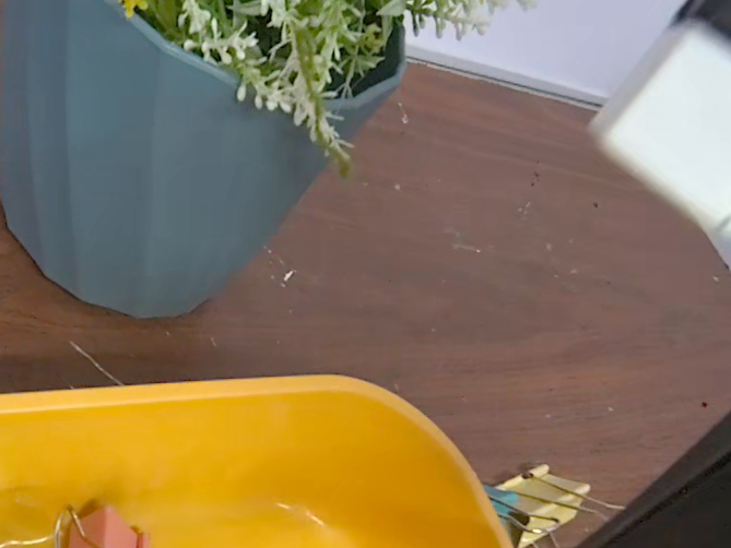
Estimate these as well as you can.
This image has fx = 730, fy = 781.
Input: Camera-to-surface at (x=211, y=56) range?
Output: 0.209 m
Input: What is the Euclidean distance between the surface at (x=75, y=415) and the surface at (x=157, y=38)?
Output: 0.098 m
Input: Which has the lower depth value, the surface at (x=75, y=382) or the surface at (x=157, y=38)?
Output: the surface at (x=157, y=38)
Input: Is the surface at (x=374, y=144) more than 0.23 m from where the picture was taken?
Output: yes
